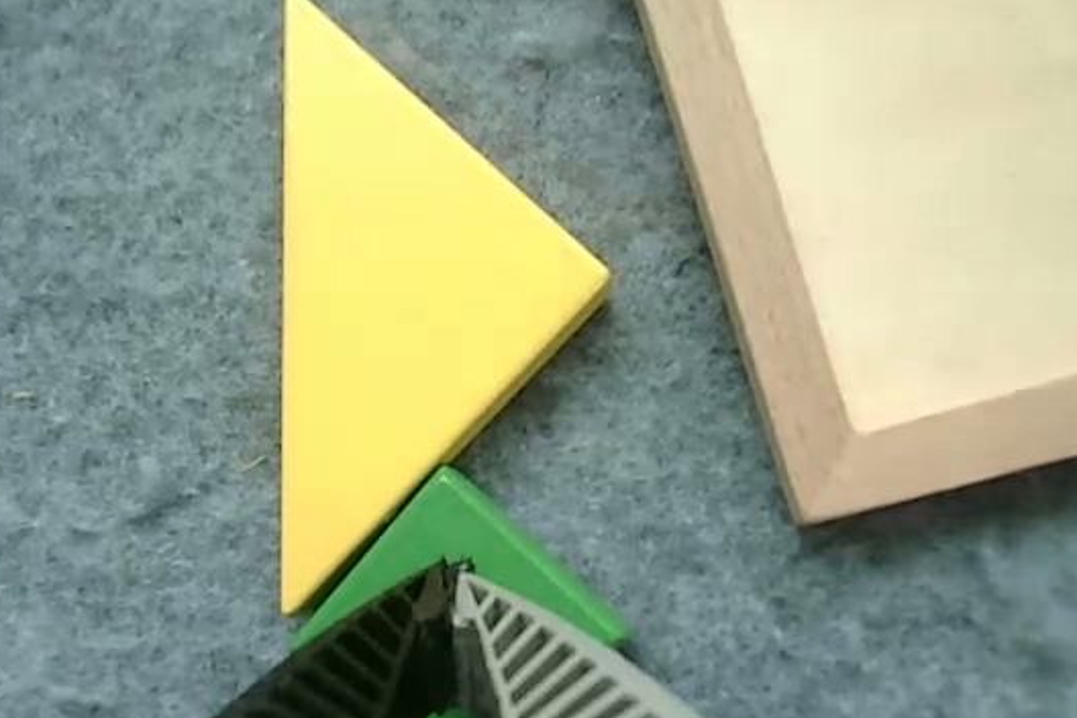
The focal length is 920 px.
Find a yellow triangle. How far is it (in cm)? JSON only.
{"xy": [433, 286], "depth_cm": 13.7}
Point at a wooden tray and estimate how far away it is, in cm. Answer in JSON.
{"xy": [912, 137], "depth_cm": 13.3}
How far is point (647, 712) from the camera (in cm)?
9.4
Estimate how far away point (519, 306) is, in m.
0.134
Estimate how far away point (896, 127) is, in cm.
13.3
